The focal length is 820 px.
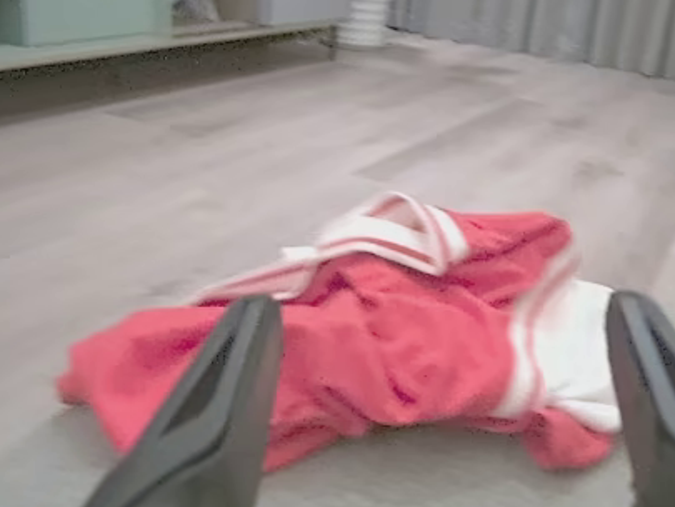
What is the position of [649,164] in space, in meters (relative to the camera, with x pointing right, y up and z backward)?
(0.850, 0.245, -2.137)

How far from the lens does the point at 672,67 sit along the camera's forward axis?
3.511 m

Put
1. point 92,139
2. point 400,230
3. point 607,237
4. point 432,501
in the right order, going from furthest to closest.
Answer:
point 92,139, point 607,237, point 400,230, point 432,501

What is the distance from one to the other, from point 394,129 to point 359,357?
2.028 meters

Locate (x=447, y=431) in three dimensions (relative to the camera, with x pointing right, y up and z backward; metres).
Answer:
(0.046, -0.073, -0.332)

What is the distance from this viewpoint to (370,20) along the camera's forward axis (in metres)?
3.404

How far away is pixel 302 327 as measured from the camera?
1.024 feet

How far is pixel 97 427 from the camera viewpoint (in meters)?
0.330

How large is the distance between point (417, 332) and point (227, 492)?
24.9 cm

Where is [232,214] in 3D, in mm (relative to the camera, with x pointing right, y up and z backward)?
(-196, 75, -1592)

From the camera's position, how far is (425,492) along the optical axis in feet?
0.978

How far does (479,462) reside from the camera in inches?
12.35

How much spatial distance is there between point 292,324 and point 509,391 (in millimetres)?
88

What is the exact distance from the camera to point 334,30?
3262 mm

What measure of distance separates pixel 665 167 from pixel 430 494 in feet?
6.678

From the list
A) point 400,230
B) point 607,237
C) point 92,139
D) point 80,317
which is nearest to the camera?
point 400,230

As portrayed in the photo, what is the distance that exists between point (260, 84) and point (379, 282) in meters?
2.399

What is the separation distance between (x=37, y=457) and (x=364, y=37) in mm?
3276

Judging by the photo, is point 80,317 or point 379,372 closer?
point 379,372

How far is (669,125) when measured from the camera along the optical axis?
8.650ft

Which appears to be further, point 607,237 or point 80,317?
point 607,237

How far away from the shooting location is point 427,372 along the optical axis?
12.27 inches

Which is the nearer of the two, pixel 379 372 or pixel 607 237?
pixel 379 372
